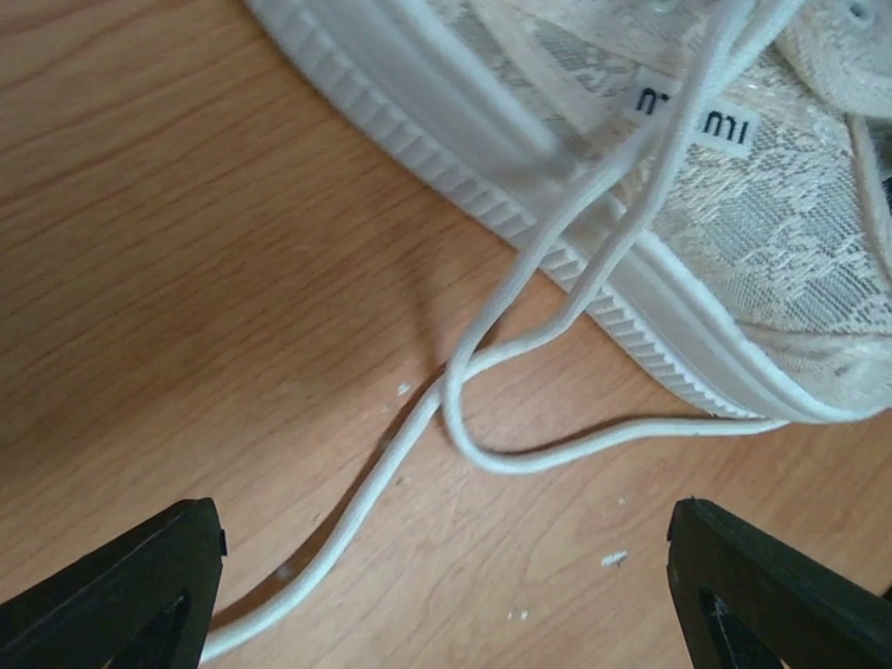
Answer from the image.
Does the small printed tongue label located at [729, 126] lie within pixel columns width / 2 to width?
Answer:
Yes.
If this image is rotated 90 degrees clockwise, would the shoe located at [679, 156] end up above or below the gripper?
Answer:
Below.
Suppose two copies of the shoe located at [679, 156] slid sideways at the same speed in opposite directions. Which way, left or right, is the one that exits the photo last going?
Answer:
Left.
